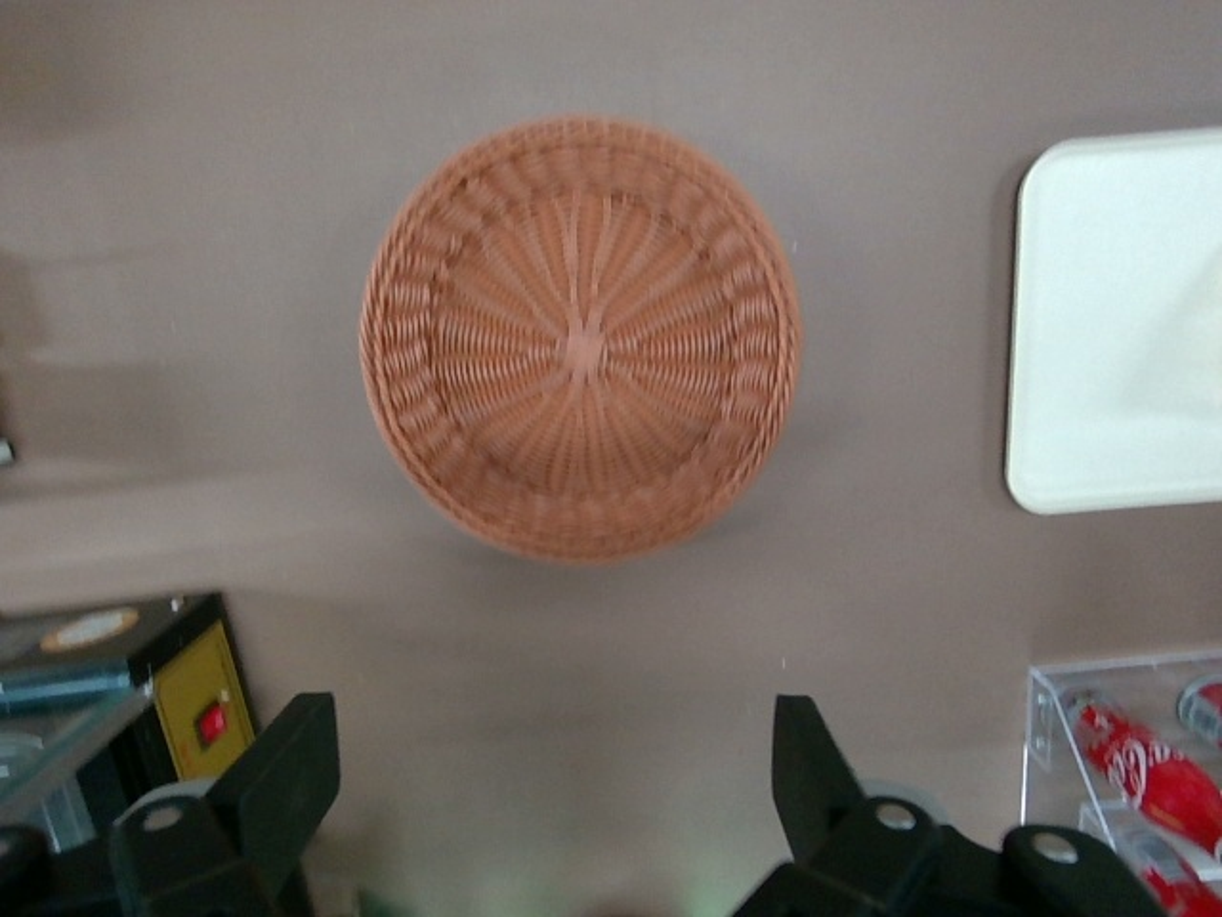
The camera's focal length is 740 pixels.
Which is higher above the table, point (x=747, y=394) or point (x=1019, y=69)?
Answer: point (x=747, y=394)
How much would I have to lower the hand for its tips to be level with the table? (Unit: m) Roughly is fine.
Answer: 0.41 m
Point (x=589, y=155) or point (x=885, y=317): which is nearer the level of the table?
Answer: point (x=885, y=317)
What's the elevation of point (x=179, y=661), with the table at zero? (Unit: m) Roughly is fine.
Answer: 0.07 m
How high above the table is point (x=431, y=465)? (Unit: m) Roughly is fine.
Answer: 0.05 m
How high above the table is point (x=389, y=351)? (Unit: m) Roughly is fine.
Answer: 0.05 m
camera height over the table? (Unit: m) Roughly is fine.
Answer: 0.55 m
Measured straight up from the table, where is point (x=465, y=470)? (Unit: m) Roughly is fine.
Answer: 0.03 m
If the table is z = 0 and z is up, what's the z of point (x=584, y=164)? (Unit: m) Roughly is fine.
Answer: 0.03 m
